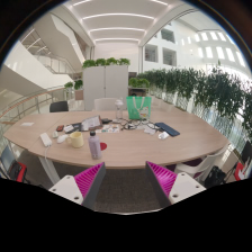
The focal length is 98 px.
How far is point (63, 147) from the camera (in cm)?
60.4
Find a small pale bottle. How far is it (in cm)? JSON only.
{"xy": [94, 141], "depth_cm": 48.7}
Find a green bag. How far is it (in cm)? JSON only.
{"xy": [139, 107], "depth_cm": 105.8}
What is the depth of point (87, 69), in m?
2.802
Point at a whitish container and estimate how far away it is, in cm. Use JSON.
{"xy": [76, 139], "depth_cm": 59.1}
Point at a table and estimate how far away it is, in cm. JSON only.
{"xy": [169, 144], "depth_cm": 69.2}
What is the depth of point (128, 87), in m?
3.260
